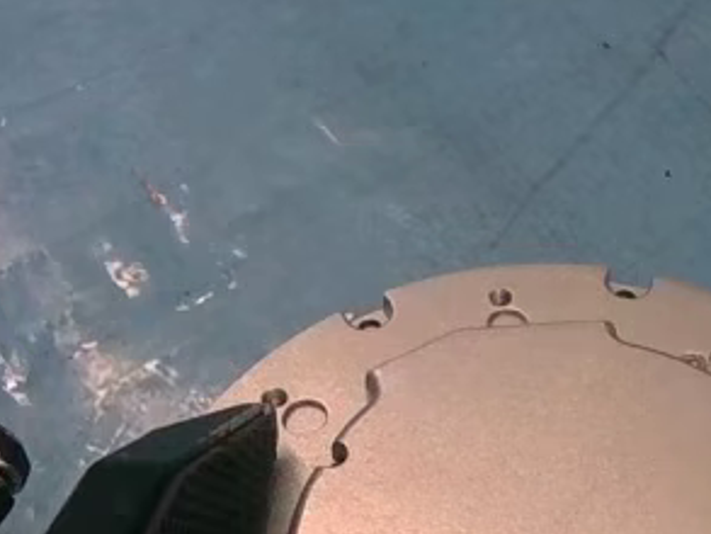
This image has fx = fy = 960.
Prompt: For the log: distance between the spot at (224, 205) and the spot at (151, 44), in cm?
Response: 5.2 centimeters

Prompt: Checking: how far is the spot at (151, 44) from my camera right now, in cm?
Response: 22.1 centimeters

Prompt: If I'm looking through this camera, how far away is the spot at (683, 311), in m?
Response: 0.110 meters

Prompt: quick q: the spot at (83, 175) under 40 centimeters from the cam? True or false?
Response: true

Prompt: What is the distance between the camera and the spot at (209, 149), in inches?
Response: 7.8 inches

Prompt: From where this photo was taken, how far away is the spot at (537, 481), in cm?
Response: 9.2 centimeters

